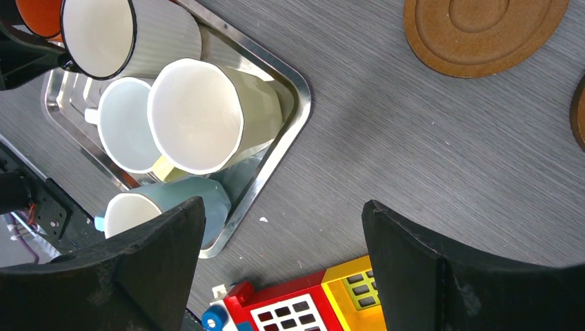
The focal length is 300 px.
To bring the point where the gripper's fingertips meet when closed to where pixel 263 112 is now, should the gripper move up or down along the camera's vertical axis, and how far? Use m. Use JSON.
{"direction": "up", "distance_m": 0.064}

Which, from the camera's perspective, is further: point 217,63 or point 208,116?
point 217,63

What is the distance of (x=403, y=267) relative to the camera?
97 mm

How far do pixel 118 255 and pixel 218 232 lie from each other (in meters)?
0.25

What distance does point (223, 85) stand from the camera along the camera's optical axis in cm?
23.5

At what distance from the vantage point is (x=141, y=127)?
0.996 ft

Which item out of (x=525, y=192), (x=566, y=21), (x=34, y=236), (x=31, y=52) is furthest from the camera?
(x=34, y=236)

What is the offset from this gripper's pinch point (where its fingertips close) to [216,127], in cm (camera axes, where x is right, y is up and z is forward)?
(-5.7, 5.3, 10.0)

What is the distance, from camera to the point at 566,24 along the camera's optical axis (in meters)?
0.22

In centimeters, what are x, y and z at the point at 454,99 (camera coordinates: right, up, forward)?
(14.1, 5.9, 25.2)

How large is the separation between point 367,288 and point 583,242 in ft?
0.60

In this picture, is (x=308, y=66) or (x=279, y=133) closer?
(x=308, y=66)

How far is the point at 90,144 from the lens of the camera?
42.1 cm

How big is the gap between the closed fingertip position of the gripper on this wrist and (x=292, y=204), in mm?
179

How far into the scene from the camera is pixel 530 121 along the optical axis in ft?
0.78

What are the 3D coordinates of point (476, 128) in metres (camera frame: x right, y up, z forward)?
(0.159, 0.035, 0.251)

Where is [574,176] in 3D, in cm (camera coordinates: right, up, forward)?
(22.6, -0.5, 23.3)

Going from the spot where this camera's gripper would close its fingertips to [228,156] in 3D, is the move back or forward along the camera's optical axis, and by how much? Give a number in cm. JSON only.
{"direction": "forward", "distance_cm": 6.9}

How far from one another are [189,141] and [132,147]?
9.5cm

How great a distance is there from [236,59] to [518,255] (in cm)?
32.5

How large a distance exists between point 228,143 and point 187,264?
12.9 centimetres

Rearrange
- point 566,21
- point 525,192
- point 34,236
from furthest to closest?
point 34,236 → point 525,192 → point 566,21

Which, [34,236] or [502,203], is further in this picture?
[34,236]

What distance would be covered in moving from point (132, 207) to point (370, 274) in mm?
238

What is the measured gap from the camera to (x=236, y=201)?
1.142 ft

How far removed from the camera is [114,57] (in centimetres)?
25.7

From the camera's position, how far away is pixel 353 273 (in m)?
0.28
